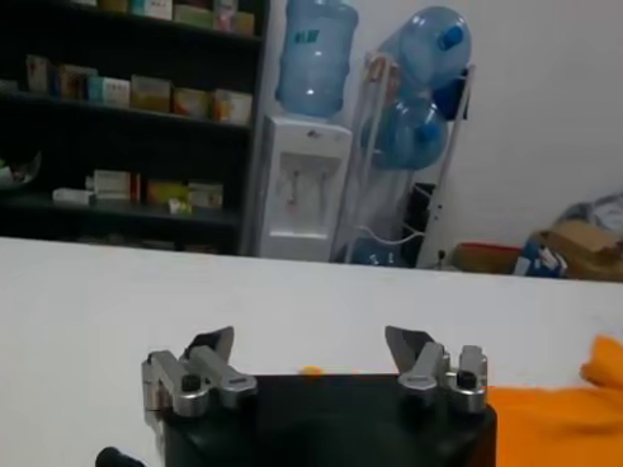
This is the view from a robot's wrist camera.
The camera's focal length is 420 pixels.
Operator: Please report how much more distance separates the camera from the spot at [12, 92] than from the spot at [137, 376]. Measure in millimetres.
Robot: ~1069mm
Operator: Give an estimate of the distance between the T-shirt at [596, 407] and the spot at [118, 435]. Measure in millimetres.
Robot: ~418mm
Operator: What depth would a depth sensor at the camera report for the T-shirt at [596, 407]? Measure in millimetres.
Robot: ~399mm
